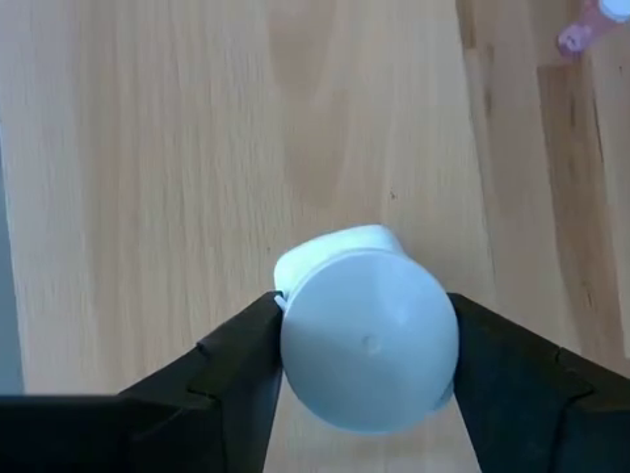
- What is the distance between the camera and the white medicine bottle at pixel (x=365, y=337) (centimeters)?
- Depth: 8.8 centimeters.
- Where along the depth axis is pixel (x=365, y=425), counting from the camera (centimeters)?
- The depth is 8.9 centimeters.
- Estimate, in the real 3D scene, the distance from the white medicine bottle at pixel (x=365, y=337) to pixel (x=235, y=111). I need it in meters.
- Estimated: 0.120 meters.
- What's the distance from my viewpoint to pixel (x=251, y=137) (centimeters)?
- Roughly 17.4 centimeters.
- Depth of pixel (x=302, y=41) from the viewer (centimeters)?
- Depth: 17.4 centimeters.
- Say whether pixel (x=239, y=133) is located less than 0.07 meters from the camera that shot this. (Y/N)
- N
